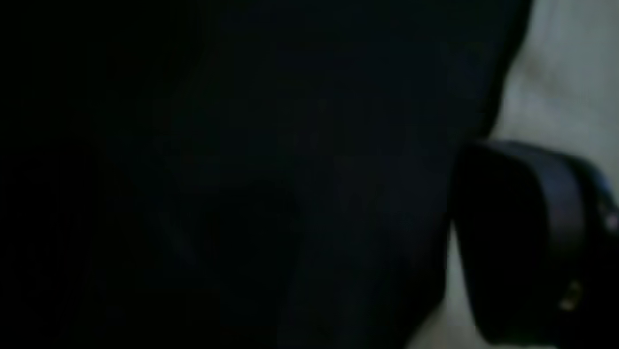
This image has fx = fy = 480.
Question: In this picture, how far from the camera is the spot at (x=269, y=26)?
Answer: 18.3 cm.

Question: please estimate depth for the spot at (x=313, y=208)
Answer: 18.2 cm.

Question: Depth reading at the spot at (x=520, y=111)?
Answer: 20.5 cm.

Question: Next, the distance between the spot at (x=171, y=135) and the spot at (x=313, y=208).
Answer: 5.8 cm.

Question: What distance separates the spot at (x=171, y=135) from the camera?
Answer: 17.1 cm.

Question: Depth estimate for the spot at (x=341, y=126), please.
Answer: 18.7 cm.

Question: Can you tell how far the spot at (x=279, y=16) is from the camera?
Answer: 18.4 cm.

